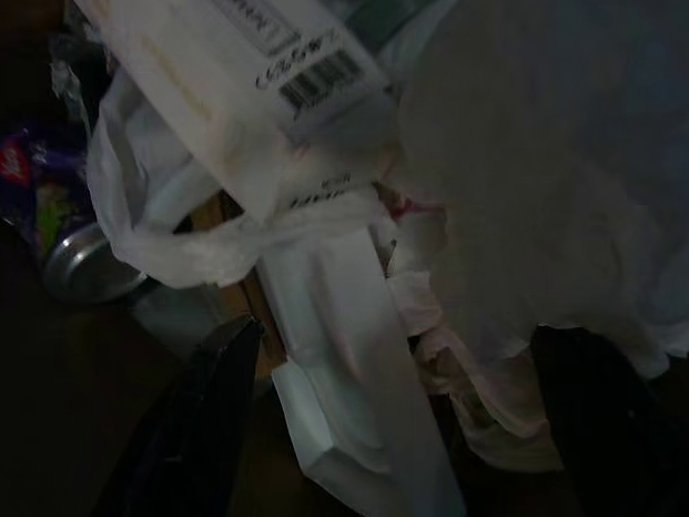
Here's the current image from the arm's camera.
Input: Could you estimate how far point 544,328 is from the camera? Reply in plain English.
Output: In camera coordinates, point 544,328 has a depth of 97 millimetres.
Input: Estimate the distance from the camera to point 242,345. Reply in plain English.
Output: The estimated depth of point 242,345 from the camera is 97 millimetres.
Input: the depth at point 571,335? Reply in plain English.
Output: The camera is separated from point 571,335 by 91 millimetres.
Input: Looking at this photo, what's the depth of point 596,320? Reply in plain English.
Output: Relative to the camera, point 596,320 sits at a depth of 88 millimetres.
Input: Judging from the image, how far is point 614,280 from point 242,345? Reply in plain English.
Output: Between point 614,280 and point 242,345, the distance is 75 millimetres.
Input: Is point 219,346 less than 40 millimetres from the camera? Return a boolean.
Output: False
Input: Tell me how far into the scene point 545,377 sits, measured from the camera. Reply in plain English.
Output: The range from the camera to point 545,377 is 97 millimetres.
